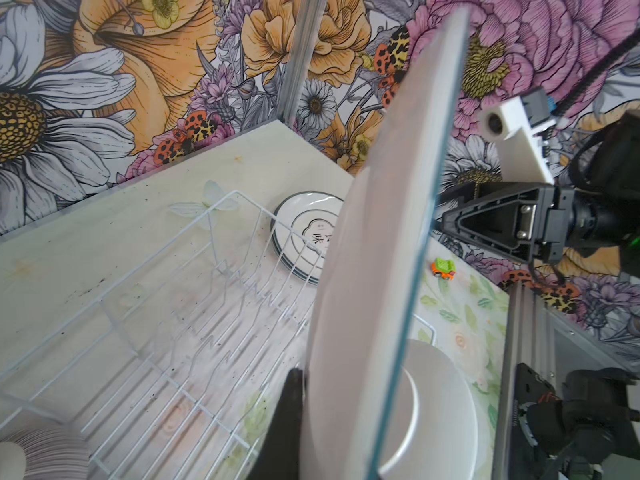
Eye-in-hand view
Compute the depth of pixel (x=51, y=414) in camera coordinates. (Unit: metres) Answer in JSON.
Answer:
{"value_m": 0.279}
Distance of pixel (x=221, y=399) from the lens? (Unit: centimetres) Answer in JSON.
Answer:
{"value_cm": 33.6}
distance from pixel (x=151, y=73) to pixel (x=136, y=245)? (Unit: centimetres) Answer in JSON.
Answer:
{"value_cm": 25.0}
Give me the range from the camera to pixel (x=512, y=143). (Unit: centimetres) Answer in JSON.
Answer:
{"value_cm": 26.0}
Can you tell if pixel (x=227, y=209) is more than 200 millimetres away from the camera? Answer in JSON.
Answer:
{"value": true}
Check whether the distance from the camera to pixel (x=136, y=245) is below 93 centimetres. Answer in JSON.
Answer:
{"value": true}
